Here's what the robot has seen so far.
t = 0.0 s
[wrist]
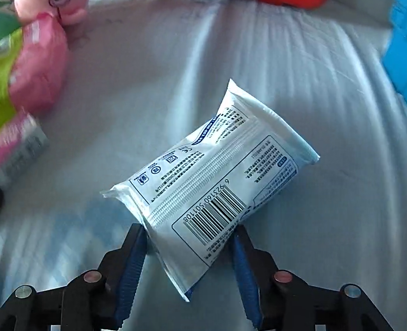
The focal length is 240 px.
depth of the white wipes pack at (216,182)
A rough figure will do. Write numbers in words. twelve centimetres
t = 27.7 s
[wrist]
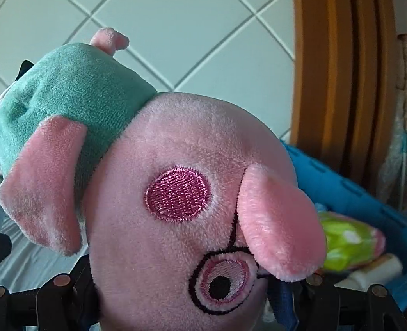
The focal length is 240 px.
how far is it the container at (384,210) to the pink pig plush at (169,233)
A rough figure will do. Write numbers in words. forty-two centimetres
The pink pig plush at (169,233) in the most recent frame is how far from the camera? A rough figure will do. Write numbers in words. seven centimetres
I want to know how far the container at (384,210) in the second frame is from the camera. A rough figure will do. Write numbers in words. thirty-three centimetres
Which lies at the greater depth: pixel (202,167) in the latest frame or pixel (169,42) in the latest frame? pixel (169,42) in the latest frame
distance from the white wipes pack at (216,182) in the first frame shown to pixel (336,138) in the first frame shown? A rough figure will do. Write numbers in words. eleven centimetres
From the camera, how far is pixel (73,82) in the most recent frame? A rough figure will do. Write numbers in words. eight centimetres
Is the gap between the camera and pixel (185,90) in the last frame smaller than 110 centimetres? yep
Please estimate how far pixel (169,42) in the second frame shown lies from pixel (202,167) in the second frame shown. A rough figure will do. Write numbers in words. eighty centimetres
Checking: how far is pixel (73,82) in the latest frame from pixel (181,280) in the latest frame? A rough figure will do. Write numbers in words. eight centimetres
